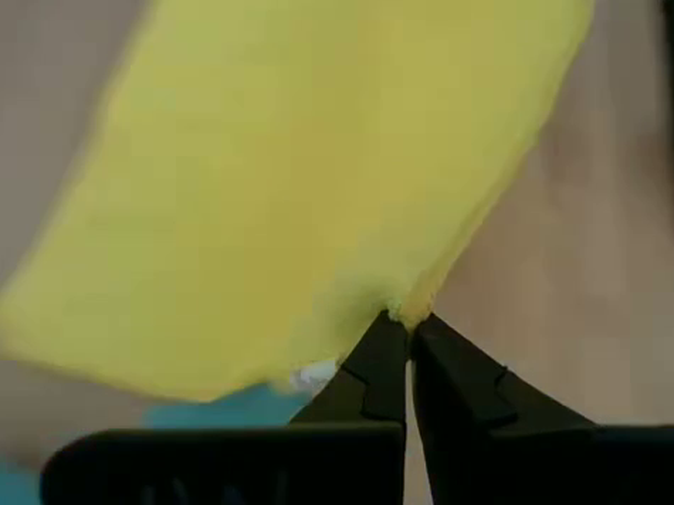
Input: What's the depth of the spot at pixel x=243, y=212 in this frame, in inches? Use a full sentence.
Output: The depth of the spot at pixel x=243, y=212 is 10.2 inches.
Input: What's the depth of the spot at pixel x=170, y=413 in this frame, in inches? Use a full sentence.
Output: The depth of the spot at pixel x=170, y=413 is 8.8 inches.
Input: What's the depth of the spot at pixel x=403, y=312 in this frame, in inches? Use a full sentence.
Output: The depth of the spot at pixel x=403, y=312 is 4.0 inches.
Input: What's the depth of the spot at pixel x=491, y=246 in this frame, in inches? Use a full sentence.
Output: The depth of the spot at pixel x=491, y=246 is 10.6 inches.
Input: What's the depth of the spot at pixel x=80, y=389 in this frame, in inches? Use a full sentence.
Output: The depth of the spot at pixel x=80, y=389 is 8.9 inches.
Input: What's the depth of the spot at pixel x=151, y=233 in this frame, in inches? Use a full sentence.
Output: The depth of the spot at pixel x=151, y=233 is 10.0 inches.
